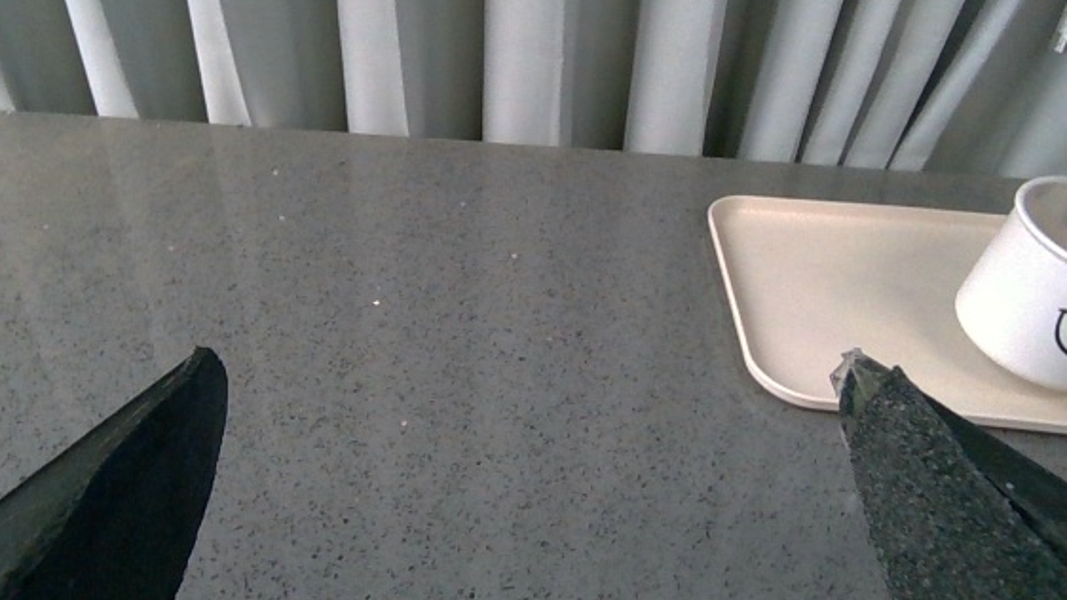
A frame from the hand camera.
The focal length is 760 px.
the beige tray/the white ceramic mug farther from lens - The beige tray.
